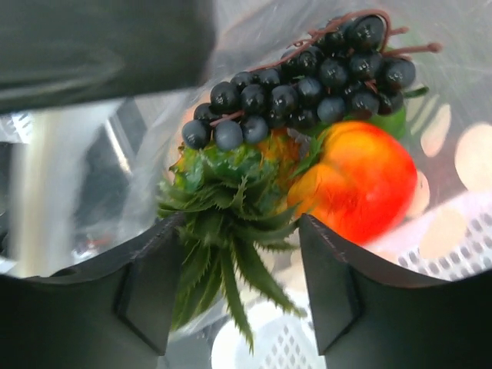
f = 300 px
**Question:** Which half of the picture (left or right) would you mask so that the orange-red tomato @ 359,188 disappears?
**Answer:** Right.

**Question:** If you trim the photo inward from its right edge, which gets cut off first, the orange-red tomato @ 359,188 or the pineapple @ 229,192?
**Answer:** The orange-red tomato.

